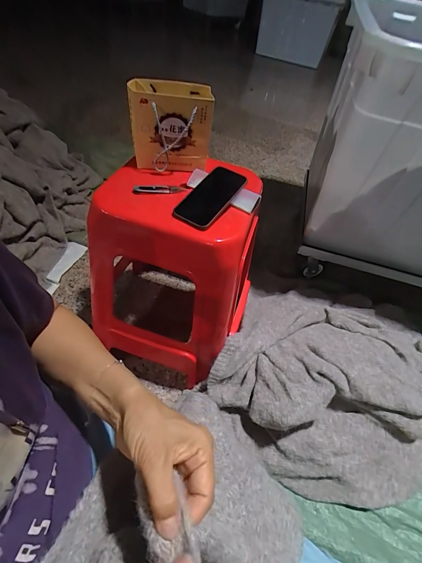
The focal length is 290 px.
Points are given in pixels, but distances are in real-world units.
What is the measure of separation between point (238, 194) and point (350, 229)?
53.5cm

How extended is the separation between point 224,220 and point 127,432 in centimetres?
39.4

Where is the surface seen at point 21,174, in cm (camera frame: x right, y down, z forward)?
(-62.3, -35.0, 96.6)

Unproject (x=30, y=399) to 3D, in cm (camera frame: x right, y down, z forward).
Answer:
(-16.9, 11.0, 27.6)

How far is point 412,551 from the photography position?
0.640m

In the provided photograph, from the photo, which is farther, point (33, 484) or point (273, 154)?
point (273, 154)

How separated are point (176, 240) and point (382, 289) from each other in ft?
3.012

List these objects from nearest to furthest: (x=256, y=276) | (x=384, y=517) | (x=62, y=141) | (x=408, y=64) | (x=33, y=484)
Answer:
(x=33, y=484)
(x=408, y=64)
(x=384, y=517)
(x=256, y=276)
(x=62, y=141)

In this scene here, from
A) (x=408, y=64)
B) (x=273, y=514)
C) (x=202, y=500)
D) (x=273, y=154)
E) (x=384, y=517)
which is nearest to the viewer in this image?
(x=202, y=500)

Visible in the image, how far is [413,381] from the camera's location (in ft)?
2.393

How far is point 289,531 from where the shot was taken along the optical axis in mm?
388

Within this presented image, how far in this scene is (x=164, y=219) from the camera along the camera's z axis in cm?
53.2

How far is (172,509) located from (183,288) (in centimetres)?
83.8

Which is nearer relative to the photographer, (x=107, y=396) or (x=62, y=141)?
(x=107, y=396)

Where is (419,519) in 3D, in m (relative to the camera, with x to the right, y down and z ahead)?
(0.479, 0.545, 0.676)

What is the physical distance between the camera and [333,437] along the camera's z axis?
0.678 m

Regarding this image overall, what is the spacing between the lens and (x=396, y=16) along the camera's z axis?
1.019 metres

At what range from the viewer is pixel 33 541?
9.88 inches

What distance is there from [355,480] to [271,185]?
111.9cm

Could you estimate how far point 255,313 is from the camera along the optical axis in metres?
0.908

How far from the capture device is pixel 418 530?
0.664 m

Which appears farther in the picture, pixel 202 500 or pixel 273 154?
pixel 273 154

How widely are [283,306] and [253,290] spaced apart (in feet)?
0.539
